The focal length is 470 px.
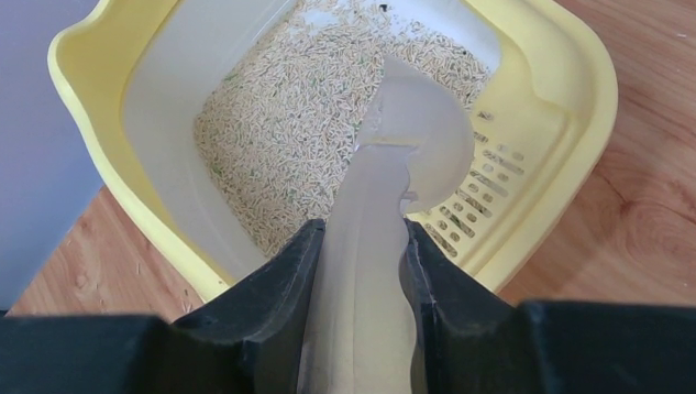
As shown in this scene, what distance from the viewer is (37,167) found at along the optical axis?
1.792ft

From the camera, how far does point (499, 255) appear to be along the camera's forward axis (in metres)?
0.23

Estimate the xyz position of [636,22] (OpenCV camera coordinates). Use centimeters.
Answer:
(19.8, -11.9, 31.2)

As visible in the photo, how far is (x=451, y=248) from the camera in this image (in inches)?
9.57

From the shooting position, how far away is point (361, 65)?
40.2 centimetres

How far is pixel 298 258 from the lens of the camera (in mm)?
111

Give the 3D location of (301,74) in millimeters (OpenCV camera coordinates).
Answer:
(-42, -113, 432)

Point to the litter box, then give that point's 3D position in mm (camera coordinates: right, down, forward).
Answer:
[571, 81], at (110, -57, 227)

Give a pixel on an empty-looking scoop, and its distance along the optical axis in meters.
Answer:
[422, 131], 0.173 meters

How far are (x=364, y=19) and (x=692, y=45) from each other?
0.25 metres

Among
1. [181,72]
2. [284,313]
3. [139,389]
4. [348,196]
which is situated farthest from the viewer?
[181,72]

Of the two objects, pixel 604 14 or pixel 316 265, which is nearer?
pixel 316 265

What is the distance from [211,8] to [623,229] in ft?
1.24

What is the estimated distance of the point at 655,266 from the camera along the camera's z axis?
0.28 metres

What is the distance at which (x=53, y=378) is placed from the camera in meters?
0.03

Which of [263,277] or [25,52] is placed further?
[25,52]

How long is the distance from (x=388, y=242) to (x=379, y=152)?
0.147 ft

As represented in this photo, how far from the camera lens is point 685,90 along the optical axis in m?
0.29
